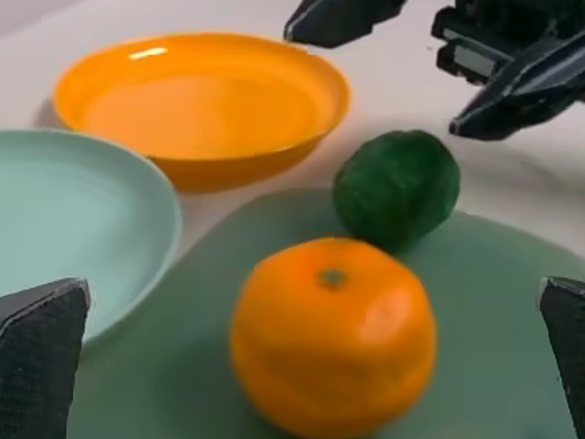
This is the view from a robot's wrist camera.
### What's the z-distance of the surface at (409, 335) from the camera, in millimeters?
220

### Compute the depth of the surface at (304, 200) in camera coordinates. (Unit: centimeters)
36.7

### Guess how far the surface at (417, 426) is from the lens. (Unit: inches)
9.6

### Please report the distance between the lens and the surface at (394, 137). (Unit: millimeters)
316

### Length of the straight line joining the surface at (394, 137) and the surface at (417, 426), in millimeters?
137

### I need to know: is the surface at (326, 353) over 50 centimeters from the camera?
Nope

